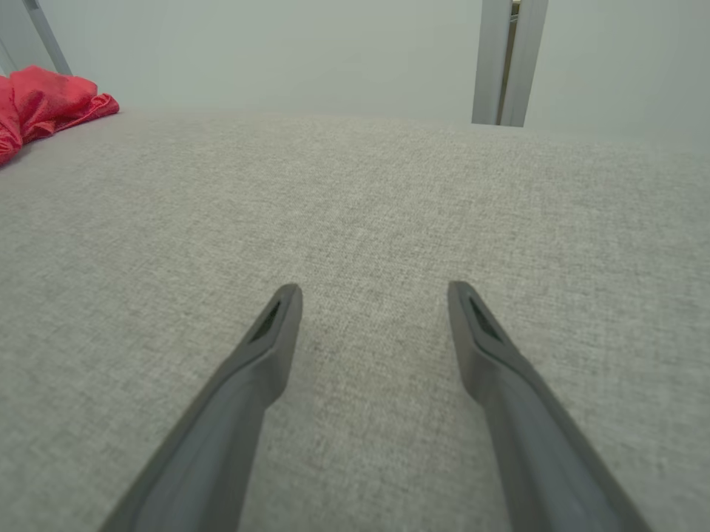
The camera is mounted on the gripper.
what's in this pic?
Two dark grey gripper fingers reach over a grey textured surface, with crumpled red fabric at the upper left and pale panels with metal framing behind.

Determine the additional camera distance of the garment at <14, 99> over the spot at <205, 493>.
10.3 inches

camera to the spot at <116, 356> distance pls
4.5 inches

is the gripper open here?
Yes, there's a clear gap between the two fingers.

Where along the depth axis is the spot at <275, 335>, counting from the camera?
3.4 inches

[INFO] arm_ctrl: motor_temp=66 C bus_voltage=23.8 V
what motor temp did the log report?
The log reported a motor temp of 66 C.

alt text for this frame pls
Wrist camera view of two gripper fingers over a grey fabric-like surface, with something partly visible at the left edge.

